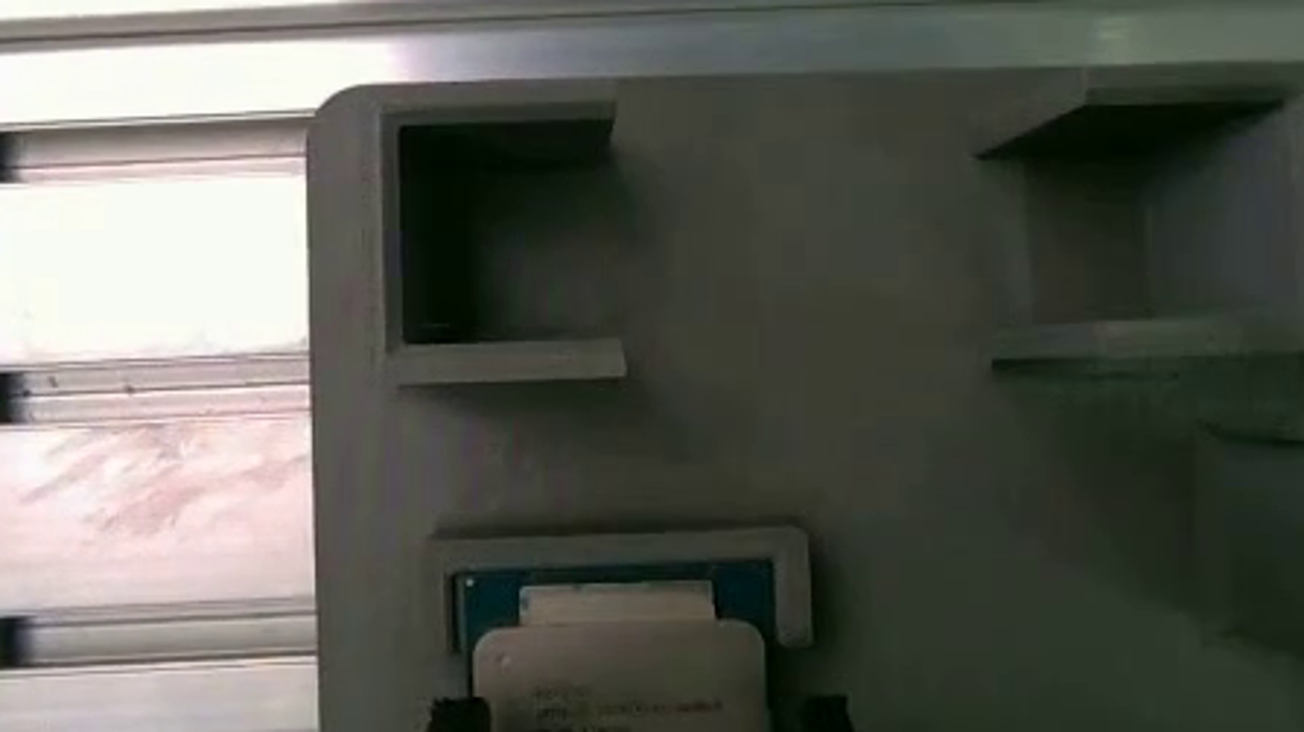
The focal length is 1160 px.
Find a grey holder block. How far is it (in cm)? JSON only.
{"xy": [1171, 211], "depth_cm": 17.8}
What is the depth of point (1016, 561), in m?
0.18
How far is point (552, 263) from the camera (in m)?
0.18
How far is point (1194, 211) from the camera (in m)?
0.17
